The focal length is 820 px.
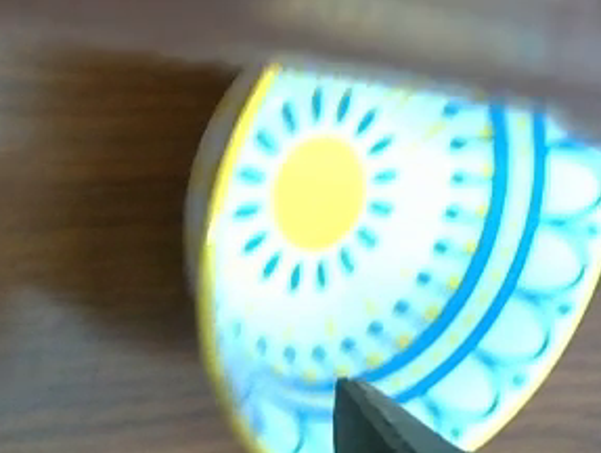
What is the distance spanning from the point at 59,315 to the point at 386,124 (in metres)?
0.10

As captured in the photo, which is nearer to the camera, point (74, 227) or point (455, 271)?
point (74, 227)

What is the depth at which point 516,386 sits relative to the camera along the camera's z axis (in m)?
0.21

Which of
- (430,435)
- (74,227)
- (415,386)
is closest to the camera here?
(430,435)

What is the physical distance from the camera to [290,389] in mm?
197

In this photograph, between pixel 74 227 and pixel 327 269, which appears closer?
pixel 74 227

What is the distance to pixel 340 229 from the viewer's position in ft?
0.73

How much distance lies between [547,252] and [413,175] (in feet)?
0.13

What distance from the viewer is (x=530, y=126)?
0.22m

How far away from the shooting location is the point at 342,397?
140mm

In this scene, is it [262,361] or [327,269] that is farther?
[327,269]

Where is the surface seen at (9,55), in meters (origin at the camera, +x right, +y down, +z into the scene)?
(-0.061, -0.036, 0.168)

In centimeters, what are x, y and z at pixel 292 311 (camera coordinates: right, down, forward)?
(-0.3, 2.2, 21.5)

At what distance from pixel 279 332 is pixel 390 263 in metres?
0.04

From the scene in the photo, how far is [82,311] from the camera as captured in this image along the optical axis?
191 millimetres

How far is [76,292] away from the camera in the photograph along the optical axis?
0.620 ft

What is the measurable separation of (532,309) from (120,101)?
0.12m

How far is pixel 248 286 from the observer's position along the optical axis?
20.8 centimetres

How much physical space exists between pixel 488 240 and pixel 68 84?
0.12 m

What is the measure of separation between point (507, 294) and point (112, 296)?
0.338ft

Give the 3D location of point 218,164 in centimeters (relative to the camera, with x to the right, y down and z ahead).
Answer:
(-1.6, -1.2, 15.6)

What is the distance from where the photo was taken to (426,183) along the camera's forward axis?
22.9 cm

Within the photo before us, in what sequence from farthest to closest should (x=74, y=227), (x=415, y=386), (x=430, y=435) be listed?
(x=415, y=386), (x=74, y=227), (x=430, y=435)
